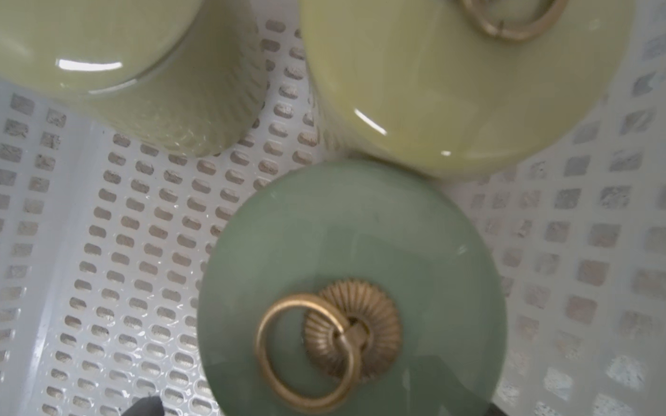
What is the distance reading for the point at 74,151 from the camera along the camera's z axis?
6.43 inches

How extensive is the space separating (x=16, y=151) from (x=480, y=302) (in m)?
0.197

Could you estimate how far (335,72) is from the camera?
0.256ft

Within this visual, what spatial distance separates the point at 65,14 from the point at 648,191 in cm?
15.4

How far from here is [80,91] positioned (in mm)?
81

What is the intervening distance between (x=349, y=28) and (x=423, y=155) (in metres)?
0.033

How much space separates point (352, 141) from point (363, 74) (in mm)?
18

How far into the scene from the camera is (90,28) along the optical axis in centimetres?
7.8

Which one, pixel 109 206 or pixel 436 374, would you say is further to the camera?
pixel 109 206

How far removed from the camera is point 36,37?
0.251 feet

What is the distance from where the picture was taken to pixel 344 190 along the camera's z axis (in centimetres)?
8.2

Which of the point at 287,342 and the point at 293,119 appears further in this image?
the point at 293,119

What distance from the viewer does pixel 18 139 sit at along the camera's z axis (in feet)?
0.455

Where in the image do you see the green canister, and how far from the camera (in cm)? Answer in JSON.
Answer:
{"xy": [346, 235], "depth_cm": 7.9}

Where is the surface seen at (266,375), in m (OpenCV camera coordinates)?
(-0.016, 0.037, 0.073)

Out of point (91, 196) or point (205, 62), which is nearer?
point (205, 62)

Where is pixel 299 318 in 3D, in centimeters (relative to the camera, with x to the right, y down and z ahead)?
(-0.8, 2.6, 7.6)

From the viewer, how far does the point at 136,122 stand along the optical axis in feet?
0.336
